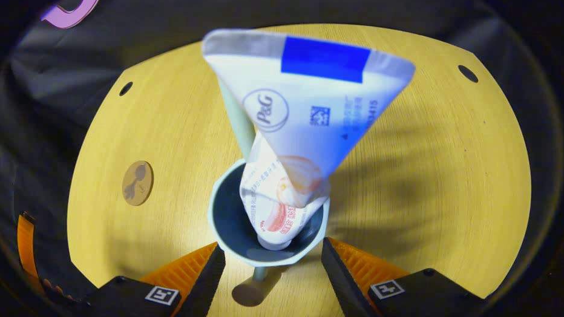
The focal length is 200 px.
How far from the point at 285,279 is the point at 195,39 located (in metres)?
0.59

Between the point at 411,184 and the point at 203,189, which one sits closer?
the point at 411,184

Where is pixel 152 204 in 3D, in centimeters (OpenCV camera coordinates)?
(-19.4, 7.9, 23.7)

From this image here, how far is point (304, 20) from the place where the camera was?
1.093 feet

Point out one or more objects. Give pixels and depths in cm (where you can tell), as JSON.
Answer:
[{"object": "toothbrush", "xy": [237, 121]}, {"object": "cup", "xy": [228, 230], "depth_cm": 12.5}, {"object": "round brown coaster", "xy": [137, 183], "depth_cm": 25.2}, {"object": "wooden desktop", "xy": [428, 181], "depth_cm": 18.7}]

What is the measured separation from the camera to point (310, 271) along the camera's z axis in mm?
175

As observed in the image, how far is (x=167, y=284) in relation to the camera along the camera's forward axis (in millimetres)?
68

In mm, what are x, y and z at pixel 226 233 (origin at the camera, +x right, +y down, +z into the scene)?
(-38, 58, 120)

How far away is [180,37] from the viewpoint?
360 mm

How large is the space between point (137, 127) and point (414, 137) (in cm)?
47.5

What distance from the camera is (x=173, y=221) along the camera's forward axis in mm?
223

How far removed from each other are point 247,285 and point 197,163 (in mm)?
196

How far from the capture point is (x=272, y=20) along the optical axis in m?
0.34

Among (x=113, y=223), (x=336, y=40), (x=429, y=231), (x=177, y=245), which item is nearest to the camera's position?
(x=429, y=231)

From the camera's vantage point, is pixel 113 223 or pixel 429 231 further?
pixel 113 223

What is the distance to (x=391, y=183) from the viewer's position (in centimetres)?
19.7

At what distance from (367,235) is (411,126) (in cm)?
16.8

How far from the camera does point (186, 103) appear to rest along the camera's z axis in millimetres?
300
